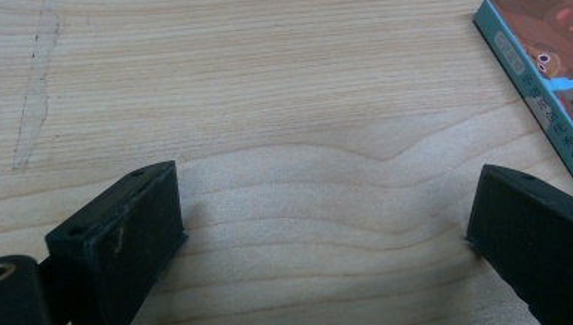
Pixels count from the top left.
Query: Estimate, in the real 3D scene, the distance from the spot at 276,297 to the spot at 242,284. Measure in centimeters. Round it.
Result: ~1cm
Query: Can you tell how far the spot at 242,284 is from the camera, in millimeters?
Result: ~92mm
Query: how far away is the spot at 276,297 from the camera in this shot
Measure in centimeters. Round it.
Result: ~9cm
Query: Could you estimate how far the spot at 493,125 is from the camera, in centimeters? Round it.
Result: ~11cm
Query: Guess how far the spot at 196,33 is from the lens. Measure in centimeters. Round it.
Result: ~14cm
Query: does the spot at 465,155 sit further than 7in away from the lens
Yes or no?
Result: no
